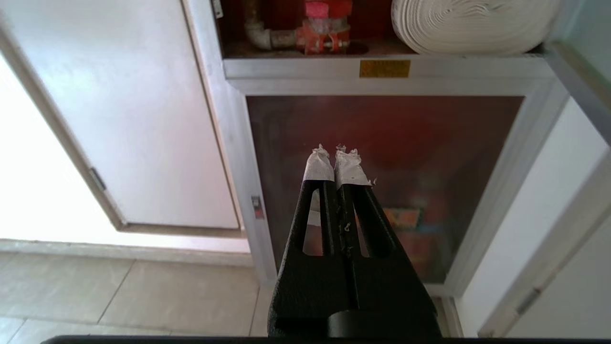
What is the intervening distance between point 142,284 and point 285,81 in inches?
46.09

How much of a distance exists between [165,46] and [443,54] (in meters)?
0.68

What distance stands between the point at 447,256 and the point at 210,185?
0.83m

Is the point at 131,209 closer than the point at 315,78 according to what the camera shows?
No

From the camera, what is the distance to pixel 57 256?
1436 millimetres

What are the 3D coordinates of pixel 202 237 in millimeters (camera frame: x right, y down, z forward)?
(-433, 267, 1281)

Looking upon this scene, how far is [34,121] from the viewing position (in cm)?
97.5

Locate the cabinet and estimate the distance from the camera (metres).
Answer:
[305, 71], 0.602 metres

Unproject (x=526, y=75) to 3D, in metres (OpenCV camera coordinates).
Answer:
(0.407, -0.181, 0.562)

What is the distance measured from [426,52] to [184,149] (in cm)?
78.9

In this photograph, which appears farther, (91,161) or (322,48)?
(91,161)

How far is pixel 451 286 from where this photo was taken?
103.3cm

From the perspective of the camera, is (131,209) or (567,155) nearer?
(567,155)

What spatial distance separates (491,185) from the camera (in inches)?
28.97

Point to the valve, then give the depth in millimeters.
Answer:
(324,28), 595 millimeters

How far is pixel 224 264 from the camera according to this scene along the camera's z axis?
1377 mm

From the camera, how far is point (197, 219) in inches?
49.78

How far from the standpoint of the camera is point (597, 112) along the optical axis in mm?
360

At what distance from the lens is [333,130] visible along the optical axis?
2.238ft
